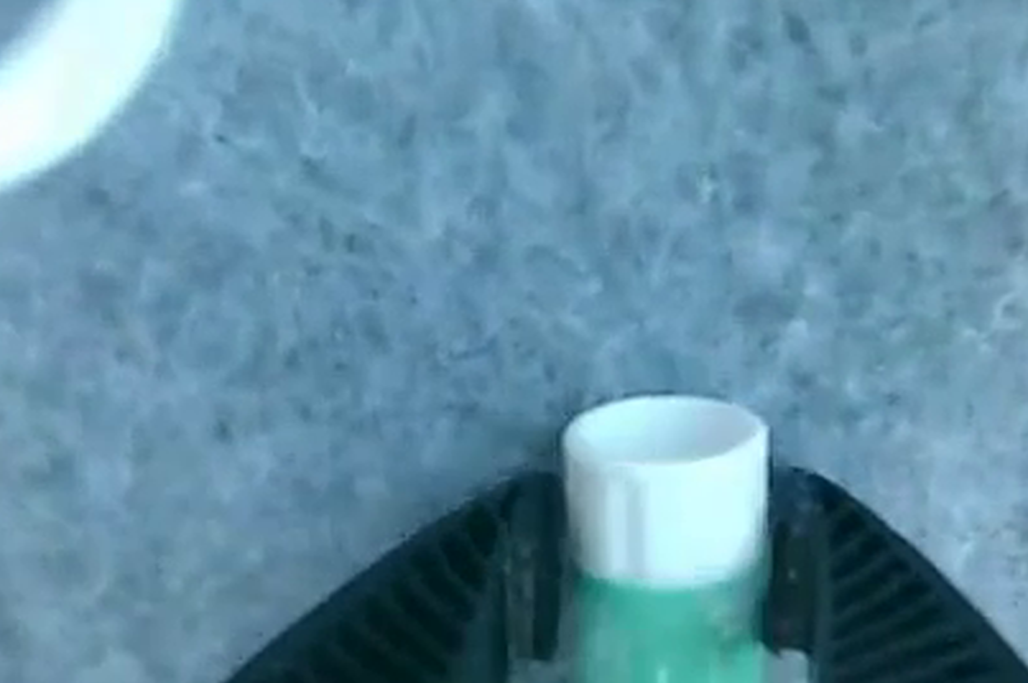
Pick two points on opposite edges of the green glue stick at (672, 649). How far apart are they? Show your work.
Physical size ≈ 1.8 cm
Opposite edges: (580, 649), (761, 649)
Size in pixels = 761 - 580 = 181 px
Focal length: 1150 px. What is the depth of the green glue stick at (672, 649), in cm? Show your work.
Depth = focal length * physical size / size in pixels = 1150 * 1.8 / 181 = 11.4 cm
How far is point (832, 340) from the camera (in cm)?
12.2
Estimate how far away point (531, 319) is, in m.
0.122
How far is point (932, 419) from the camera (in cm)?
12.4
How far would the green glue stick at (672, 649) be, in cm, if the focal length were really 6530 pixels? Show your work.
Depth = focal length * physical size / size in pixels = 6530 * 1.8 / 181 = 64.9 cm
